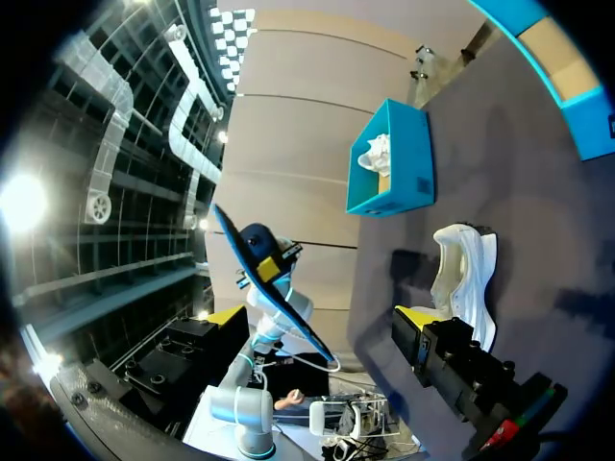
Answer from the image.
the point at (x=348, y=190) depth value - 0.81 metres
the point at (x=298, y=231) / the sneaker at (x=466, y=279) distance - 1.61 metres
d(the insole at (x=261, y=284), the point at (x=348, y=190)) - 0.66 metres
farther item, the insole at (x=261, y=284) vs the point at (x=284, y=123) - the point at (x=284, y=123)
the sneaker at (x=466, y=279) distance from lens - 0.25 metres
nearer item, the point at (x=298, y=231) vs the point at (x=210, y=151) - the point at (x=298, y=231)
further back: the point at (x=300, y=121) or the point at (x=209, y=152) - the point at (x=209, y=152)
